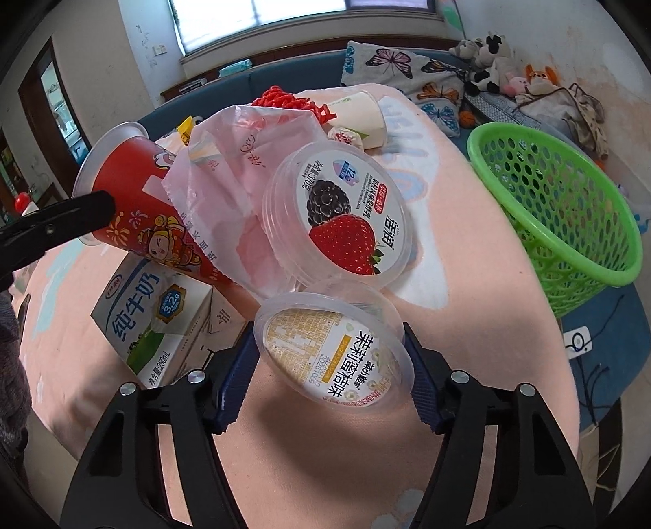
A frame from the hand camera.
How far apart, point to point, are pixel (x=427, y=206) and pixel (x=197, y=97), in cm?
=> About 142.5 centimeters apart.
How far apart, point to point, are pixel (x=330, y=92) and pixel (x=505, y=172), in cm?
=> About 37.7 centimeters apart.
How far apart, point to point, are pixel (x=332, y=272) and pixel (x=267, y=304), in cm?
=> About 3.3 centimeters apart.
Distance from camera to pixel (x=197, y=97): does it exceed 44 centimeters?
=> yes
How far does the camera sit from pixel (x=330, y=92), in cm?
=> Close to 44.3 centimeters.
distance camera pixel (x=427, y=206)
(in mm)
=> It's about 189 millimeters away.
